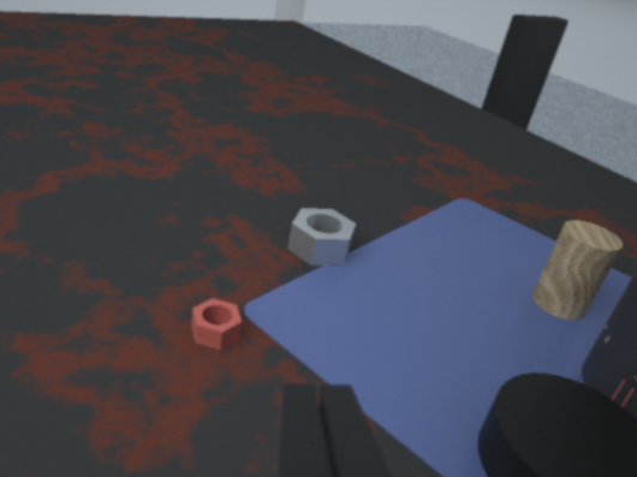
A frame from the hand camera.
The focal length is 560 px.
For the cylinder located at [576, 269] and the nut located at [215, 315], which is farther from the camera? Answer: cylinder
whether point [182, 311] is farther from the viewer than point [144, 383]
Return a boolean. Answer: true
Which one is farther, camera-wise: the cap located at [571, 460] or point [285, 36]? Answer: point [285, 36]
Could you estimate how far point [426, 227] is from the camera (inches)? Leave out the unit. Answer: 14.2
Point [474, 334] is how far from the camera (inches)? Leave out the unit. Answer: 10.9
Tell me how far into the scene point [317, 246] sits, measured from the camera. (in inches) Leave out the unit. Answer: 11.7
